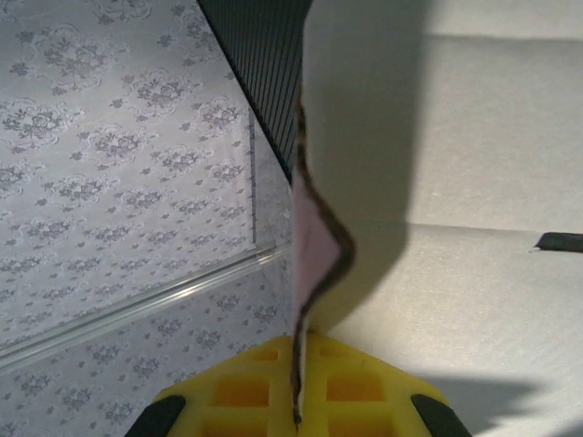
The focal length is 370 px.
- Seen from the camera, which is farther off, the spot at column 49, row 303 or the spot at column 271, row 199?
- the spot at column 49, row 303
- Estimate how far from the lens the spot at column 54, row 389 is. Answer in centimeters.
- 69.0 centimetres
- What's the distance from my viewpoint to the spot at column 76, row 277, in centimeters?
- 61.3 centimetres
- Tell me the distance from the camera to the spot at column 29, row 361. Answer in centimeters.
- 70.9 centimetres
